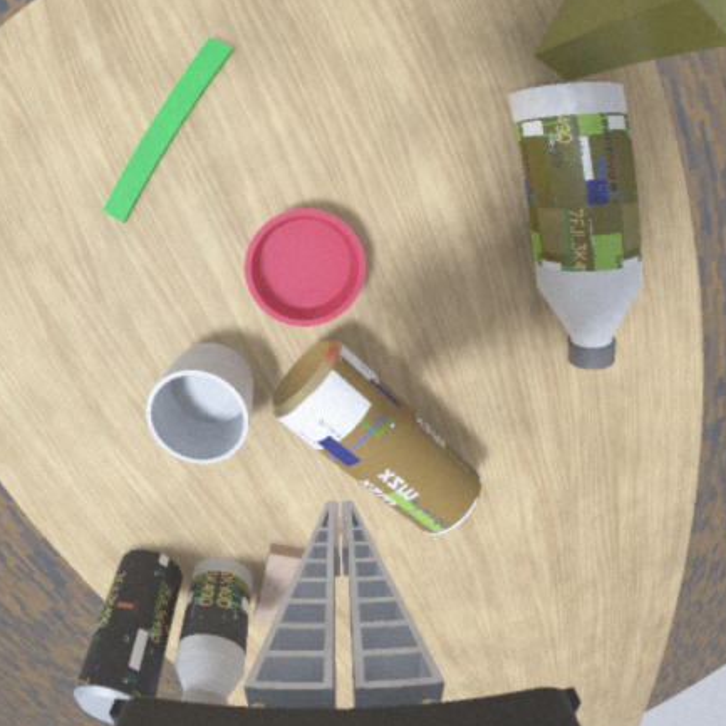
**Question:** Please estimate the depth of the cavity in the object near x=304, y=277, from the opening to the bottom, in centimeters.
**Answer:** 1.4 cm

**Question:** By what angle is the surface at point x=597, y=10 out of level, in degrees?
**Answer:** 90 deg

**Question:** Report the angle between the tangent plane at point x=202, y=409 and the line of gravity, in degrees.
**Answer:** 89 deg

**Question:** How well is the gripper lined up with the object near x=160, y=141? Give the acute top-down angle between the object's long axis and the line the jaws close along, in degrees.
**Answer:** 54 deg

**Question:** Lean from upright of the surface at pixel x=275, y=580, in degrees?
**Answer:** 90 deg

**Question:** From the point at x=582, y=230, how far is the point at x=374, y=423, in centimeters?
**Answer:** 14.3 cm

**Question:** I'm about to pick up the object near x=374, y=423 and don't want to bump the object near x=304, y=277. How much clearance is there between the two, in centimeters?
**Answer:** 1.0 cm

